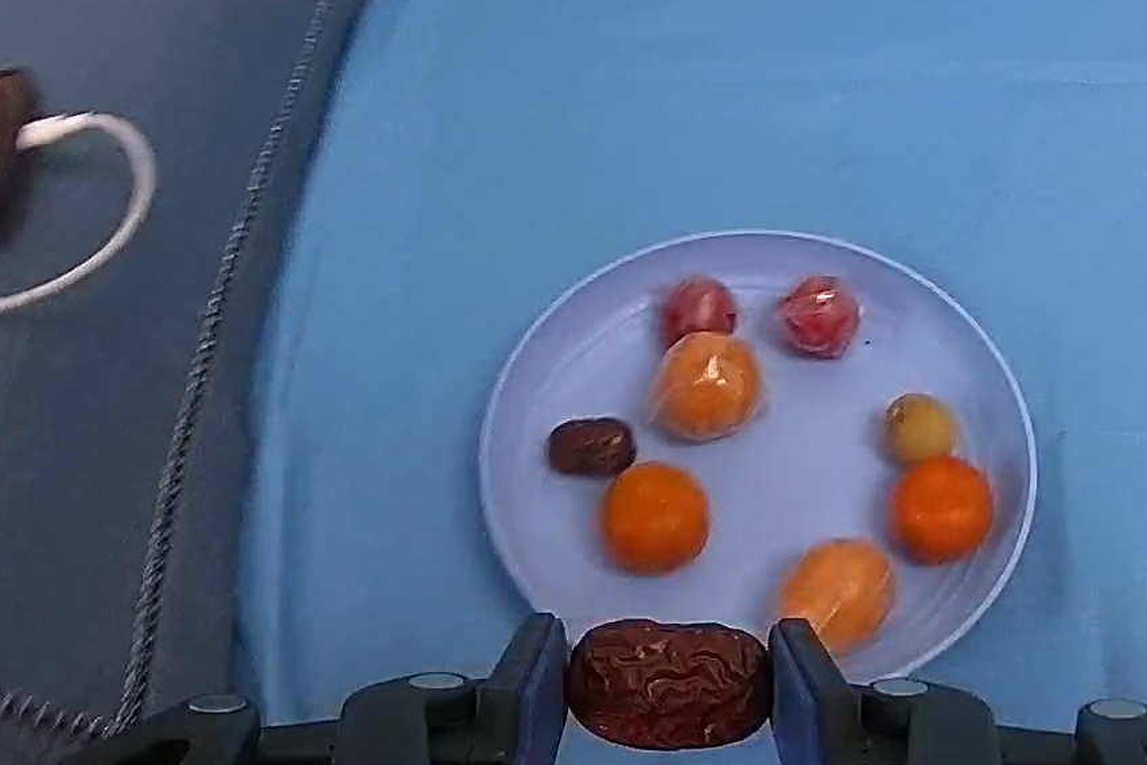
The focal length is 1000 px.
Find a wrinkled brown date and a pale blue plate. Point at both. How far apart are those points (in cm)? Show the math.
Wrinkled brown date: pixel (645, 686), depth ≈ 13.3 cm
Pale blue plate: pixel (803, 473), depth ≈ 37.1 cm
Offset across the image ≈ 5.3 cm
Depth offset = 37.1 − 13.3 = 23.8 cm
Total distance = √(offset across the image² + depth offset²) = √(5.3² + 23.8²) = 24.4 cm
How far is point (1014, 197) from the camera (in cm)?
44.9
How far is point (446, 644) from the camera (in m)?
0.338
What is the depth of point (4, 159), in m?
0.261
